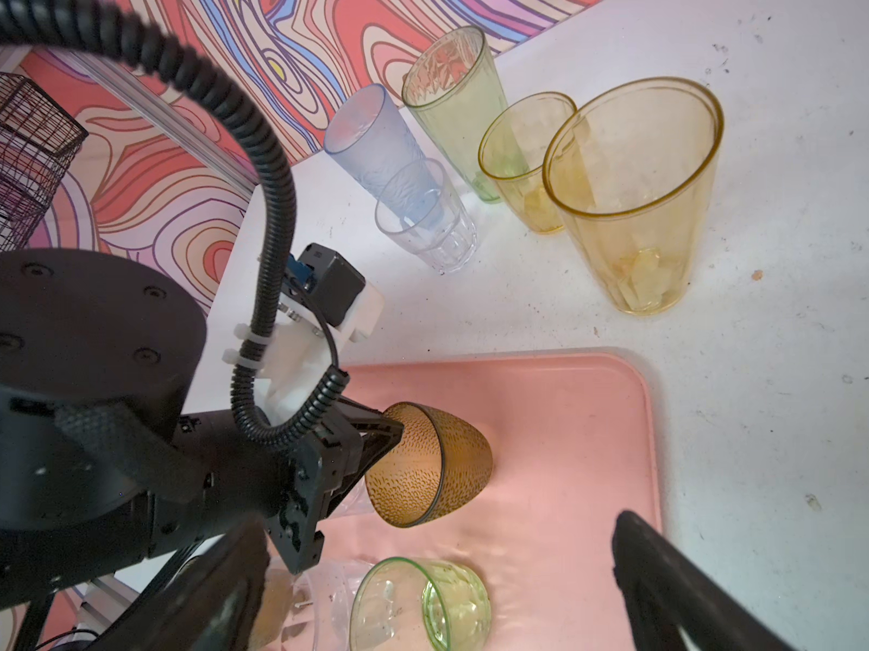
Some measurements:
(1) How far should the hand move laterally to line up with the salmon-pink rectangular tray near (557, 410)?
Solution: The lateral move that lines the hand up with the salmon-pink rectangular tray near (557, 410) is 101 millimetres to the right.
(2) For alignment with the tall pale blue rippled tumbler near (369, 141), is a left correction of the hand required?
Solution: yep
(3) How far above or below the gripper's pointing line is the tall pale blue rippled tumbler near (369, 141) in the wrist camera image?
Solution: In gripper coordinates, the vertical delta from the gripper's pointing axis to the tall pale blue rippled tumbler near (369, 141) is 77 millimetres up.
(4) How far forward of the tool tip is the tall pale blue rippled tumbler near (369, 141), along the tool axis?
Solution: Looking down the gripper's axis, the fingertips are behind the tall pale blue rippled tumbler near (369, 141) by 320 millimetres.
(5) what depth is the salmon-pink rectangular tray near (557, 410) at
Solution: The distance between the lens and the salmon-pink rectangular tray near (557, 410) is 290 millimetres.
